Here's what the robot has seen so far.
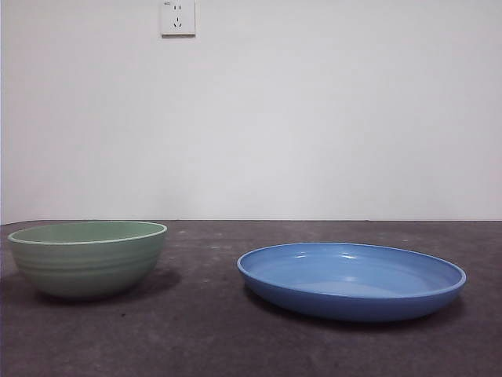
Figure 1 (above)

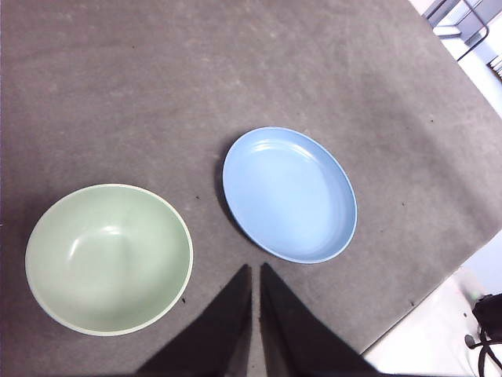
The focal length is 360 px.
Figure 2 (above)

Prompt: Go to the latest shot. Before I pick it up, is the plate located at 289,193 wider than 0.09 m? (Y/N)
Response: Y

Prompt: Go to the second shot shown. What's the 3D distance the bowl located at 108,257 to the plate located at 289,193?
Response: 0.243 m

